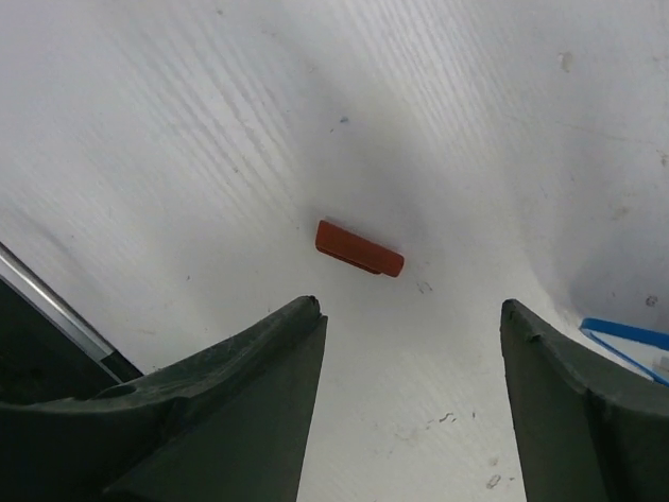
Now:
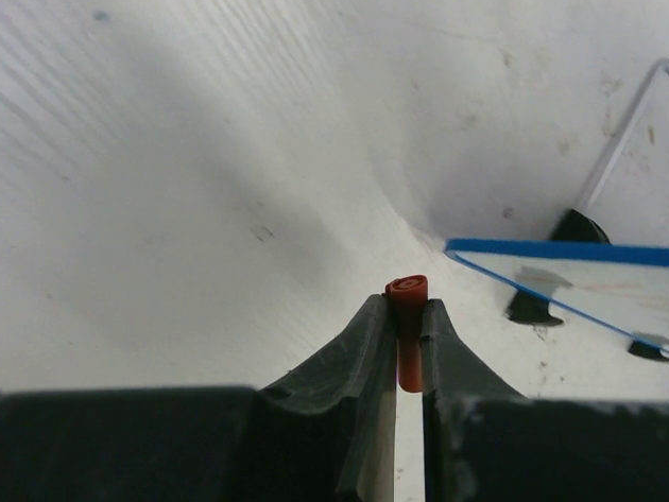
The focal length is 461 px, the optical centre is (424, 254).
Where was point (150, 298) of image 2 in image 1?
[332, 324]
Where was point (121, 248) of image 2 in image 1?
[321, 283]
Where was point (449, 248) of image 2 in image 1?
[586, 327]
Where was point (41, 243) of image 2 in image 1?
[273, 271]
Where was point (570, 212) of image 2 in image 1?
out of view
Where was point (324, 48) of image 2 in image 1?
[498, 145]
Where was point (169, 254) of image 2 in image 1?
[352, 292]
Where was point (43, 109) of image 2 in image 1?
[295, 180]
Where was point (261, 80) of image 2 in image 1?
[444, 167]
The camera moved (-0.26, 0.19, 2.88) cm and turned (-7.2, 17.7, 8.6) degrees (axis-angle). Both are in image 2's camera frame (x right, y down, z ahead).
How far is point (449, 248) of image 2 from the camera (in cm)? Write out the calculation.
Match in image 1: (586, 327)
Lens distortion: small
Corrected for the turn = (586, 327) rotated by (7.2, -17.7, -8.6) degrees = (441, 253)
Disparity in x = 441 − 449 = -8 px, too small to triangulate
Depth ≈ 20.0 cm
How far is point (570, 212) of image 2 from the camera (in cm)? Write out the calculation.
Match in image 1: out of view, so can't triangulate
Depth ≈ 26.7 cm
